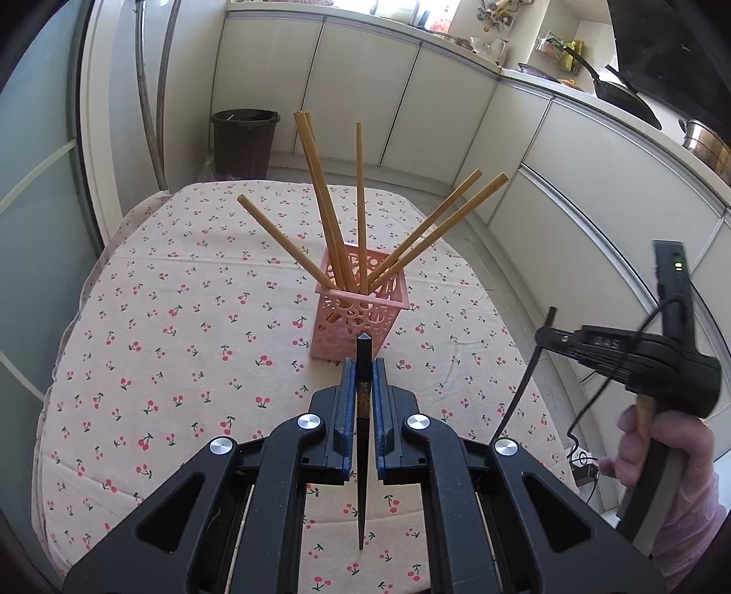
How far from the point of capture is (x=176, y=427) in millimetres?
190

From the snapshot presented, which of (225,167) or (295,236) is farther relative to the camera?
(225,167)

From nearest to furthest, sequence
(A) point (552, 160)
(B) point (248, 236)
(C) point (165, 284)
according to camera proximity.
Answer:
1. (C) point (165, 284)
2. (B) point (248, 236)
3. (A) point (552, 160)

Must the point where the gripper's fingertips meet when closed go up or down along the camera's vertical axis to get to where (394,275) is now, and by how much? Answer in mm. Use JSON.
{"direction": "up", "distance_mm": 56}

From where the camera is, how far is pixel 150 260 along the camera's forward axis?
305mm

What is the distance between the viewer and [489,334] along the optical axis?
0.379m

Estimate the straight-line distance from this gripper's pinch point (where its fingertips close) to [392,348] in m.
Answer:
0.192

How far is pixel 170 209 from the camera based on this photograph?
389mm

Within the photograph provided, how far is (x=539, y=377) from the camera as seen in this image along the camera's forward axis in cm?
69.8

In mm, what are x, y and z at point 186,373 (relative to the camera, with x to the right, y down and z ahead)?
(-175, 74, 227)

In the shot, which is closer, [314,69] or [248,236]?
[248,236]

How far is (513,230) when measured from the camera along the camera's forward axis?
3.017 feet

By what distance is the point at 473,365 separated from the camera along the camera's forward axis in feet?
1.085

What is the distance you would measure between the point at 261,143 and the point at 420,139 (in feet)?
2.299

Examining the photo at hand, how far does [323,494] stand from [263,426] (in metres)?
0.080

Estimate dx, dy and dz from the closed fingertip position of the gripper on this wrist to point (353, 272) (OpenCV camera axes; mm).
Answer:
(-11, -59, 132)

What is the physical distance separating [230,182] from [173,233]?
0.602ft

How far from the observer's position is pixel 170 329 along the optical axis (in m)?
0.252

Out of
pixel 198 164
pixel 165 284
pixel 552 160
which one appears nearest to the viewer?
pixel 165 284

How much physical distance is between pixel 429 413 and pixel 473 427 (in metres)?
0.056

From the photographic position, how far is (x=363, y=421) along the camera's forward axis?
0.110 meters

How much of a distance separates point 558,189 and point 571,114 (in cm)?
28.2

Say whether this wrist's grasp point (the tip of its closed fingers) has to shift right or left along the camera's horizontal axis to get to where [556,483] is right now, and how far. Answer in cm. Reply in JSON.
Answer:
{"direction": "right", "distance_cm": 4.8}

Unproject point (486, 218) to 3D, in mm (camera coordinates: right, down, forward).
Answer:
(506, -336, 1073)

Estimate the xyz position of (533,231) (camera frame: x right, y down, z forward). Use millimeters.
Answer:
(573, -226, 819)

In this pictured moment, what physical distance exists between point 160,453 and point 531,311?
102.0cm

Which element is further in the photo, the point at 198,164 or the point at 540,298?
the point at 198,164
